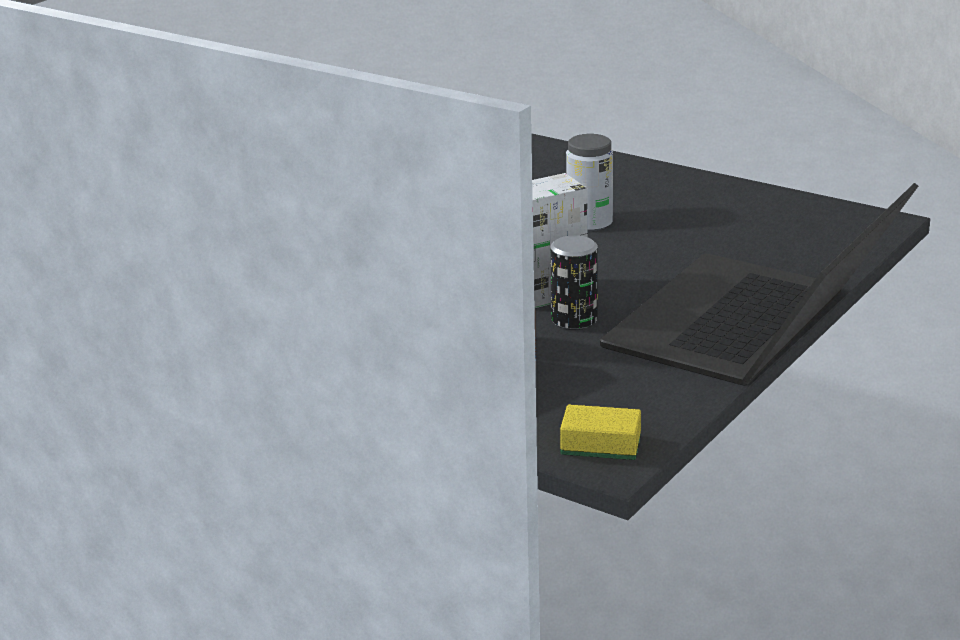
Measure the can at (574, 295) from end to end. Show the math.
Physical size ≈ 13.3 cm
Endpoints: (574, 235), (574, 329)
Size in pixels = 329 - 235 = 94 px
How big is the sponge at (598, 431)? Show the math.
Physical size ≈ 9.8 cm
Endpoints: (560, 429), (640, 435)
Size in pixels = sqrt((640 - 560)^2 + (435 - 429)^2) = 80 px
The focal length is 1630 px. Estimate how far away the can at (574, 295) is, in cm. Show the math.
Distance from the camera = focal length * physical size / size in pixels = 1630 * 13.3 / 94 = 230.6 cm
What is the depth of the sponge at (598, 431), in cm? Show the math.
Distance from the camera = focal length * physical size / size in pixels = 1630 * 9.8 / 80 = 199.7 cm
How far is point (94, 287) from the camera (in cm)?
198.2
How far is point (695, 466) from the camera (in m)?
3.701
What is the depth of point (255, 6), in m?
7.117
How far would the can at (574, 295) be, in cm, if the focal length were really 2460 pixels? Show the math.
Distance from the camera = focal length * physical size / size in pixels = 2460 * 13.3 / 94 = 348.1 cm
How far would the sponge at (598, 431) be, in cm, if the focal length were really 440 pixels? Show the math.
Distance from the camera = focal length * physical size / size in pixels = 440 * 9.8 / 80 = 53.9 cm
